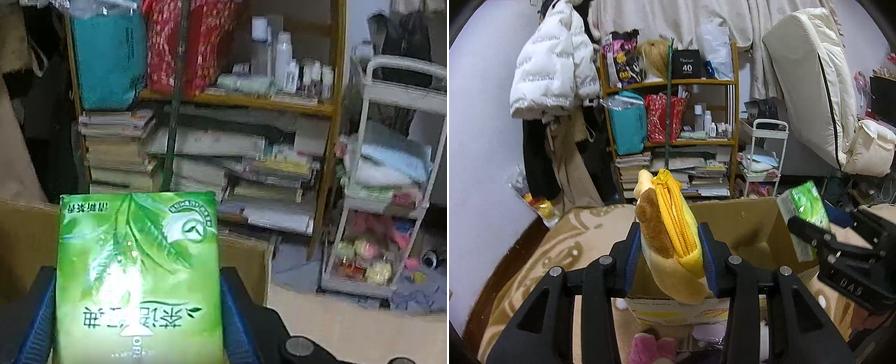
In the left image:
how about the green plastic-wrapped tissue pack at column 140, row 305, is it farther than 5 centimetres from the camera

Yep.

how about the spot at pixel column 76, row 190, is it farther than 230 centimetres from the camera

Nope.

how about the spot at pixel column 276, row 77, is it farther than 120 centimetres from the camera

Nope.

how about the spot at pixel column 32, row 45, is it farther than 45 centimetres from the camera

Yep.

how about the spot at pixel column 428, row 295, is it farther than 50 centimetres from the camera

Yep.

